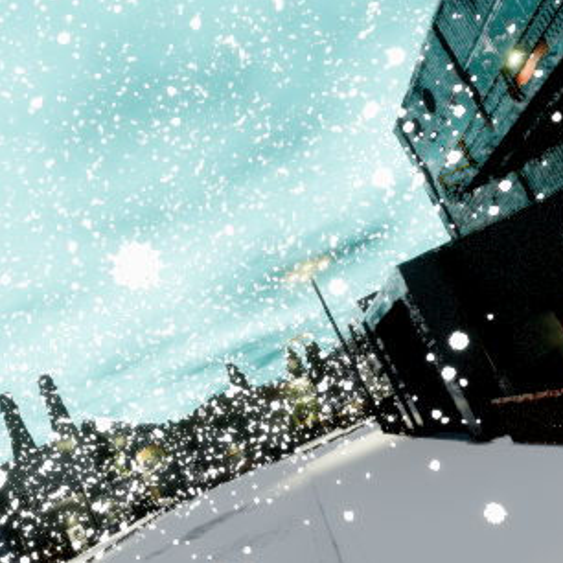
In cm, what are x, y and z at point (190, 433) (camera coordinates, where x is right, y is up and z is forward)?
(-1193, -1984, 7307)

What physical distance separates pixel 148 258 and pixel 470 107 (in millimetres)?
26400

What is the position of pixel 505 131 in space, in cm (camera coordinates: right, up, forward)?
(639, 418, 1847)

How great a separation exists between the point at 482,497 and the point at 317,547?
13.3 ft

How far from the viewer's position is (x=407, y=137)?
3399 centimetres

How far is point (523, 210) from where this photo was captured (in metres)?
16.1

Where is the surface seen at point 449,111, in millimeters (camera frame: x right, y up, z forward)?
(7457, 7444, 28687)

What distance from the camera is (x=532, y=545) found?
648cm

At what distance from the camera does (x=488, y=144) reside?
64.4 ft

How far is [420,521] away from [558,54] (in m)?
11.4

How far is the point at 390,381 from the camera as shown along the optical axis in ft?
74.9

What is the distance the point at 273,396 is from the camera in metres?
74.3

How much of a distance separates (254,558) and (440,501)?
5.75m

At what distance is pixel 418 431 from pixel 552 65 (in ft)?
42.3

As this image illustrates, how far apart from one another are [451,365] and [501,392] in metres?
1.35

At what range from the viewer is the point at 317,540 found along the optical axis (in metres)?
12.5

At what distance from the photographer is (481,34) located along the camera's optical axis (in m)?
23.7

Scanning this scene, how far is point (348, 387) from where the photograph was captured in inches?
424
